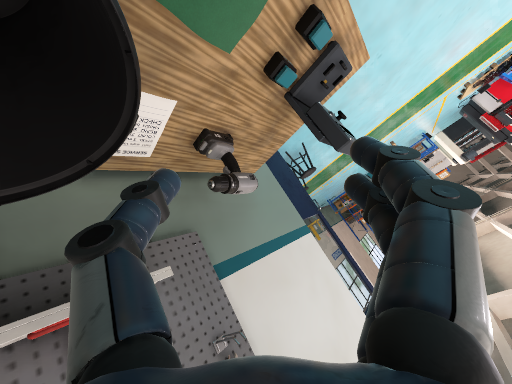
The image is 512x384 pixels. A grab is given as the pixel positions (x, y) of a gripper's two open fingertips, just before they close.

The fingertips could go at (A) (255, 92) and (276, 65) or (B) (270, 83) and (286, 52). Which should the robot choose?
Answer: B

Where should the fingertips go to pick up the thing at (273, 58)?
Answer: [[272, 84], [293, 55]]

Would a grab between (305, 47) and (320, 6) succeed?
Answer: Yes

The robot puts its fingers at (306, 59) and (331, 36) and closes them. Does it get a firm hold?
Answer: No

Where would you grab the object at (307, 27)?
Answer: [[302, 45], [328, 13]]

